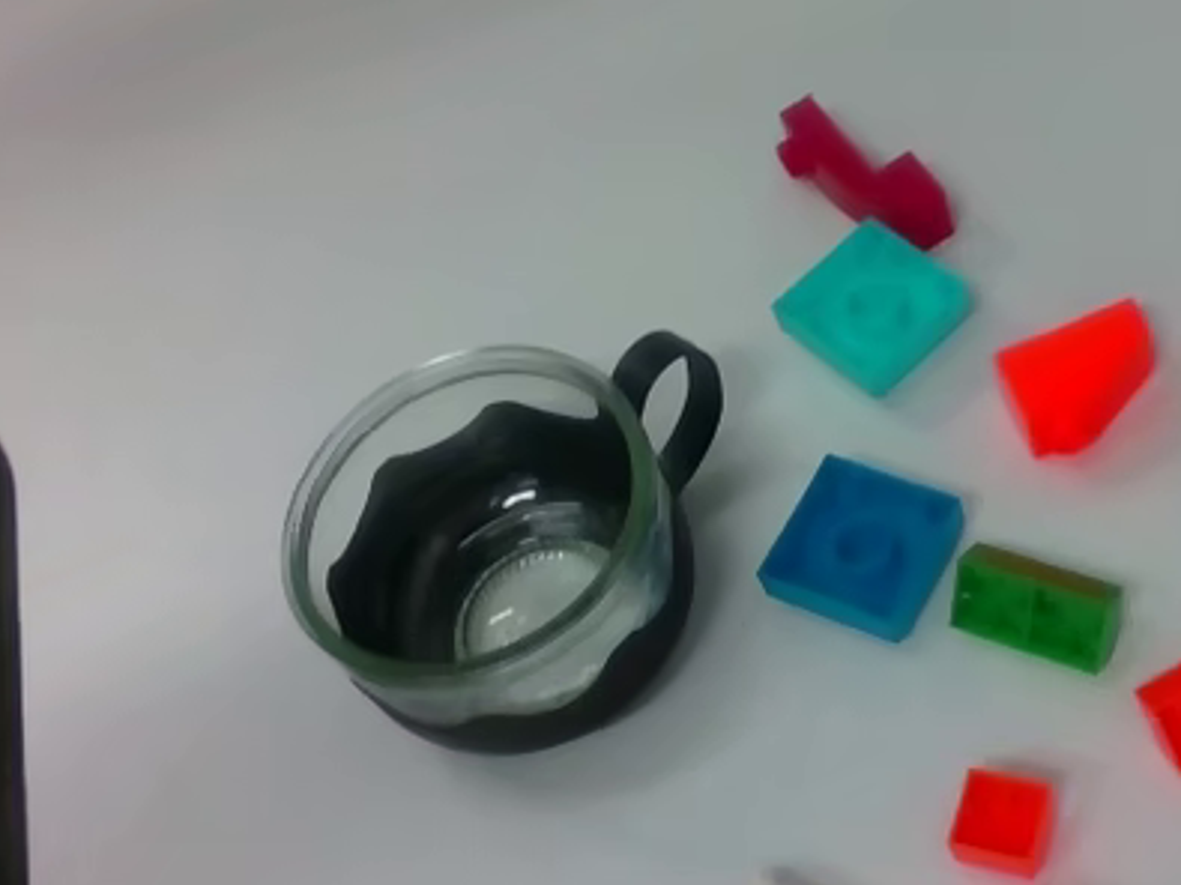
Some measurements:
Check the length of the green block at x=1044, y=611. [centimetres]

~3.3 centimeters.

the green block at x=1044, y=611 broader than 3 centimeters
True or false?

False.

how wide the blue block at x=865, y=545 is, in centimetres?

~3.3 centimeters.

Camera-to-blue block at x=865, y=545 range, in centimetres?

~36.7 centimeters.

